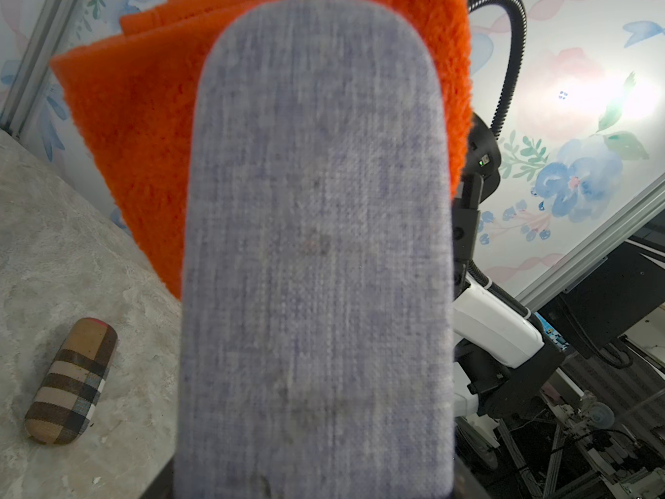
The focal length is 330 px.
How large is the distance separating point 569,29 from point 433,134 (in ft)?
2.311

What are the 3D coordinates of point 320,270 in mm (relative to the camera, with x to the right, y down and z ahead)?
(-3, 4, 64)

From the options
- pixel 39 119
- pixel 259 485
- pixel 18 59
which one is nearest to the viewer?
pixel 259 485

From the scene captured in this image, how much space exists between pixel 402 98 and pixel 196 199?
46mm

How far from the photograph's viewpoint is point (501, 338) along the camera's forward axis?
0.412 meters

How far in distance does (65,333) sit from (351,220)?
20.90 inches

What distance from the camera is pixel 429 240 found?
6.9 cm

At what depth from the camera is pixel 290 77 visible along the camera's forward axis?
66mm

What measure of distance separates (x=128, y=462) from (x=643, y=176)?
949mm

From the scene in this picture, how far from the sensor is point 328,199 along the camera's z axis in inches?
2.54

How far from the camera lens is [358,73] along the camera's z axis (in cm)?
6.8

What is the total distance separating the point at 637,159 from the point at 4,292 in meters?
1.044

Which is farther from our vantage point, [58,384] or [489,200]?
[489,200]

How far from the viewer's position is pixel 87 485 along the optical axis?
33.6 centimetres

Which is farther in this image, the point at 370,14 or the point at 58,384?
the point at 58,384

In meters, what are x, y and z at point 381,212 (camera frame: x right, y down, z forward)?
(0.009, -0.007, 0.067)

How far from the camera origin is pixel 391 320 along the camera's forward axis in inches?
2.60

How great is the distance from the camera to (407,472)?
65 mm

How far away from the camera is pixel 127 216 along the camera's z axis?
0.377 ft

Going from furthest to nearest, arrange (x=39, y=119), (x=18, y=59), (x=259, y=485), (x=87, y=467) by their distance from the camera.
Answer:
(x=39, y=119) → (x=18, y=59) → (x=87, y=467) → (x=259, y=485)

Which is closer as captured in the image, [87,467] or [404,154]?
[404,154]

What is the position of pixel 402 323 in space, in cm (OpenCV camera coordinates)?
(1.4, 1.4, 6.7)

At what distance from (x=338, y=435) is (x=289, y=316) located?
0.076ft
